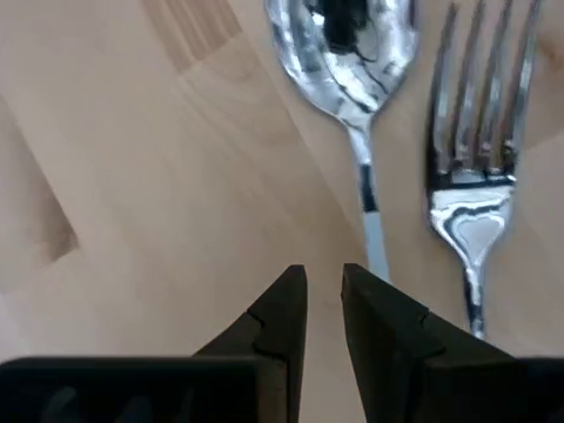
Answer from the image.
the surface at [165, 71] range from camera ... 12.6 centimetres
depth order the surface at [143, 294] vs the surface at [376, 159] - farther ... The surface at [143, 294]
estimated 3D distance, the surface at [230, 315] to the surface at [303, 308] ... 5.6 centimetres
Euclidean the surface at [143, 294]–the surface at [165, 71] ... 7.7 centimetres
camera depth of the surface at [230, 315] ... 12.9 centimetres
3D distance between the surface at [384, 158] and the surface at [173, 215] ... 7.2 centimetres
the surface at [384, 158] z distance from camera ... 11.3 centimetres
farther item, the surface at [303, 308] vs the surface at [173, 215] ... The surface at [173, 215]
